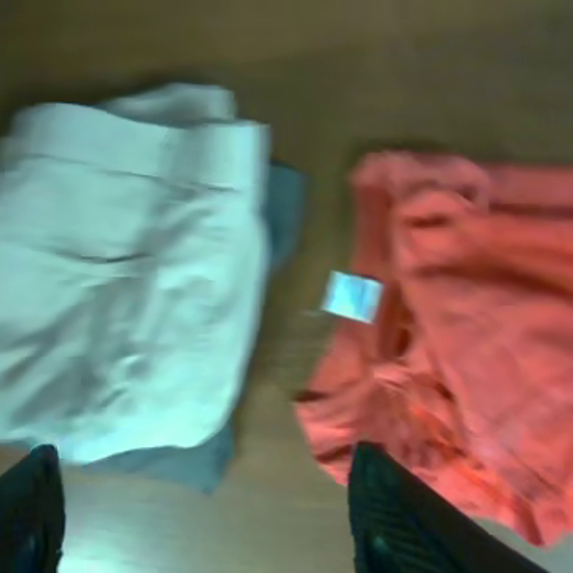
The folded cream garment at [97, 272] sits 40 cm from the camera.
The folded cream garment lies to the gripper's left.
